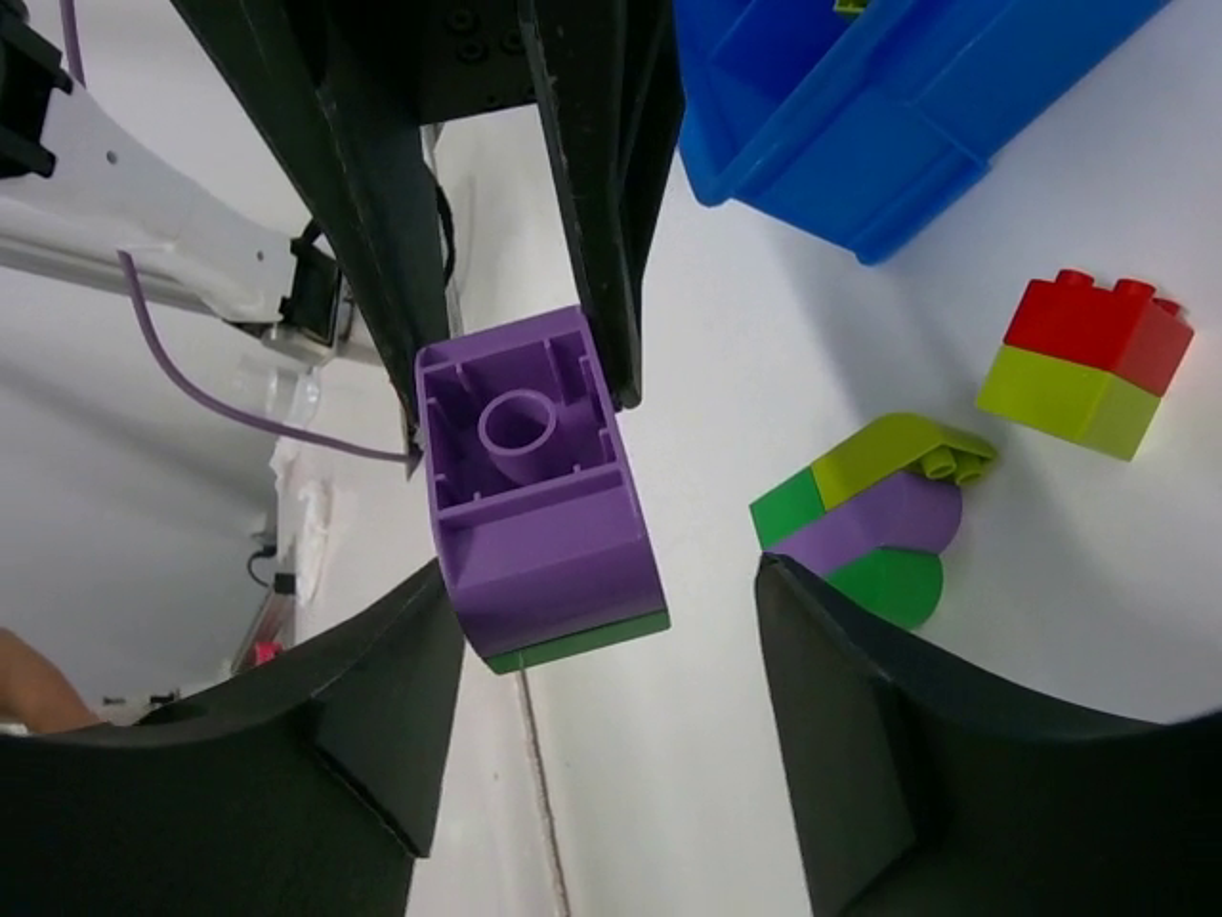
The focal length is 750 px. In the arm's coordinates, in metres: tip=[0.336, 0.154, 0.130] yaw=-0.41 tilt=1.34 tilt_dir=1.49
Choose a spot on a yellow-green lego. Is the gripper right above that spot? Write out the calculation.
Yellow-green lego: at (1083, 405)
Going straight down, the gripper lands at: (993, 621)
Error right in the picture ≈ 0.049 m
Error up in the picture ≈ 0.048 m
Picture right, in the arm's axes = (cos(yaw), sin(yaw)) = (cos(-0.41), sin(-0.41)) = (0.917, -0.399)
Picture up, in the arm's axes = (-sin(yaw), cos(yaw)) = (0.399, 0.917)
Move = error right * picture right + error up * picture up = 0.049 * (0.917, -0.399) + 0.048 * (0.399, 0.917) = (0.064, 0.024) m
Goal = tip + move = (0.336, 0.154) + (0.064, 0.024) = (0.400, 0.178) m
Length of the move = sqrt(0.064^2 + 0.024^2) = 0.068 m
Lined up (within 0.02 m)? 0.068 >= 0.02, so no
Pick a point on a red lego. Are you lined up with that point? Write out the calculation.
Red lego: at (1127, 333)
Going straight down, the gripper lands at: (993, 621)
Error right in the picture ≈ 0.062 m
Error up in the picture ≈ 0.063 m
Picture right, in the arm's axes = (cos(yaw), sin(yaw)) = (cos(-0.41), sin(-0.41)) = (0.917, -0.399)
Picture up, in the arm's axes = (-sin(yaw), cos(yaw)) = (0.399, 0.917)
Move = error right * picture right + error up * picture up = 0.062 * (0.917, -0.399) + 0.063 * (0.399, 0.917) = (0.082, 0.033) m
Goal = tip + move = (0.336, 0.154) + (0.082, 0.033) = (0.418, 0.187) m
Length of the move = sqrt(0.082^2 + 0.033^2) = 0.088 m
Lined up (within 0.02 m)? 0.088 >= 0.02, so no
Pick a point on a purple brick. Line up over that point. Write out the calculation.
Purple brick: at (545, 553)
Going straight down, the gripper lands at: (993, 621)
Error right in the picture ≈ 0.023 m (measured parallel to the ground, though from here the point appears left of the landing spot)
Error up in the picture ≈ -0.002 m
Picture right, in the arm's axes = (cos(yaw), sin(yaw)) = (cos(-0.41), sin(-0.41)) = (0.917, -0.399)
Picture up, in the arm's axes = (-sin(yaw), cos(yaw)) = (0.399, 0.917)
Move = error right * picture right + error up * picture up = 0.023 * (0.917, -0.399) + (-0.002) * (0.399, 0.917) = (0.020, -0.011) m
Goal = tip + move = (0.336, 0.154) + (0.020, -0.011) = (0.356, 0.143) m
Length of the move = sqrt(0.020^2 + (-0.011)^2) = 0.023 m
Lined up before the move (within 0.02 m)? 0.023 >= 0.02, so no
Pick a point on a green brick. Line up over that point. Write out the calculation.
Green brick: at (791, 505)
Going straight down, the gripper lands at: (993, 621)
Error right in the picture ≈ -0.051 m
Error up in the picture ≈ 0.044 m
Picture right, in the arm's axes = (cos(yaw), sin(yaw)) = (cos(-0.41), sin(-0.41)) = (0.917, -0.399)
Picture up, in the arm's axes = (-sin(yaw), cos(yaw)) = (0.399, 0.917)
Move = error right * picture right + error up * picture up = -0.051 * (0.917, -0.399) + 0.044 * (0.399, 0.917) = (-0.029, 0.061) m
Goal = tip + move = (0.336, 0.154) + (-0.029, 0.061) = (0.307, 0.215) m
Length of the move = sqrt((-0.029)^2 + 0.061^2) = 0.068 m
Lined up before the move (within 0.02 m)? 0.068 >= 0.02, so no
